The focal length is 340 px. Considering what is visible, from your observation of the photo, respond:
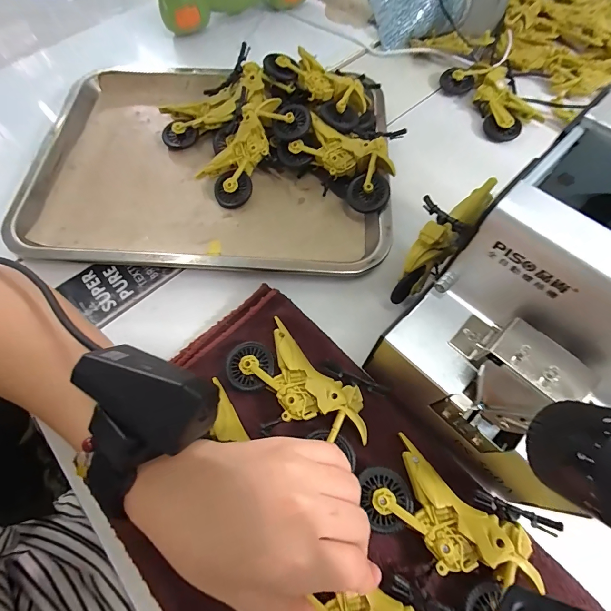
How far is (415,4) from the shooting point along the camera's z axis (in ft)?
1.359

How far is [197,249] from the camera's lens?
31.1cm

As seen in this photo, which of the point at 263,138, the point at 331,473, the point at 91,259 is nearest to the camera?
the point at 331,473

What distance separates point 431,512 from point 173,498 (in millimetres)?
155

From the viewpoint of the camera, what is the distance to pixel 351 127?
1.055 ft

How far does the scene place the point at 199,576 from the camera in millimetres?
165

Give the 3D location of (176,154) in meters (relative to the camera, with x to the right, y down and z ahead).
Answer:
(-0.138, -0.161, 0.355)

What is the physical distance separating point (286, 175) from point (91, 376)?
262 mm

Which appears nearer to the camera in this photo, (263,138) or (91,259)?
(91,259)

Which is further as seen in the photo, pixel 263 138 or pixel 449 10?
pixel 449 10

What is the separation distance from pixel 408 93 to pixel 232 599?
48.9 centimetres

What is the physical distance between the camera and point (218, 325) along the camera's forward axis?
279mm

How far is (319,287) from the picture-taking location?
0.295 metres

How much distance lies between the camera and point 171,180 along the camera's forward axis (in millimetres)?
343

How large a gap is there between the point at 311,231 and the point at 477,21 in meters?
0.323

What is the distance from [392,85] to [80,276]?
15.83 inches

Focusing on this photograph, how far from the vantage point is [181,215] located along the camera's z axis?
0.324 metres

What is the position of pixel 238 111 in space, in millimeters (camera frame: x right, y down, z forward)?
(-66, -190, 327)

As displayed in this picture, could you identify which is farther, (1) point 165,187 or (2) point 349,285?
(1) point 165,187

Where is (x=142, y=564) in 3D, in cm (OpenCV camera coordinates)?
(-10.4, 16.4, 21.3)

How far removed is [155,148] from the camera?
1.174 feet

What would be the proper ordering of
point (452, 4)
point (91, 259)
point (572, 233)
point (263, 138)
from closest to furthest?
point (572, 233)
point (91, 259)
point (263, 138)
point (452, 4)
